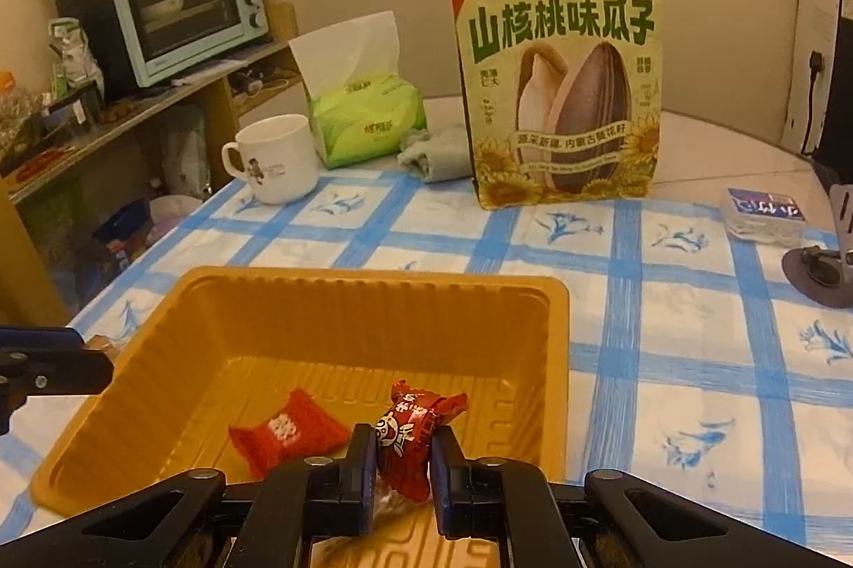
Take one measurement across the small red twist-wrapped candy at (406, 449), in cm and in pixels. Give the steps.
Actual size ~ 2.8 cm
Edges: (391, 486), (431, 392)
Size in pixels = sqrt((431 - 391)**2 + (486 - 392)**2) = 102 px
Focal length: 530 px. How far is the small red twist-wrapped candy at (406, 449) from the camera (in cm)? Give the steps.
Depth = focal length * actual size / size in pixels = 530 * 2.8 / 102 = 14.5 cm
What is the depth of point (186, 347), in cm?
35.8
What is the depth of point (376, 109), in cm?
61.1
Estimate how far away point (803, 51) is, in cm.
68.9
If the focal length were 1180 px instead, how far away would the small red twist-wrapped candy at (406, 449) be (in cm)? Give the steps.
Depth = focal length * actual size / size in pixels = 1180 * 2.8 / 102 = 32.4 cm
